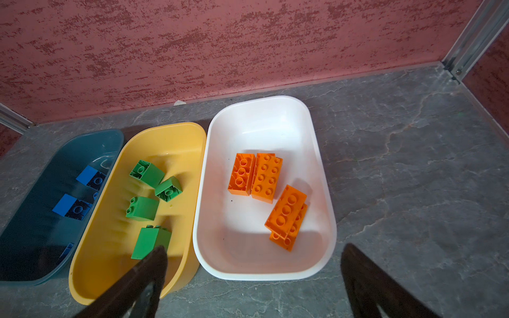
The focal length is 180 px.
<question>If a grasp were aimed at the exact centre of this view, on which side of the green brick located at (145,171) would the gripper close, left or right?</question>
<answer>Right.</answer>
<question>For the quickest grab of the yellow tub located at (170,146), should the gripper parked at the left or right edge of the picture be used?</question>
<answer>Left.</answer>
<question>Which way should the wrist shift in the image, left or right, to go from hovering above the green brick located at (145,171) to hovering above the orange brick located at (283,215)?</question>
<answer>Right.</answer>
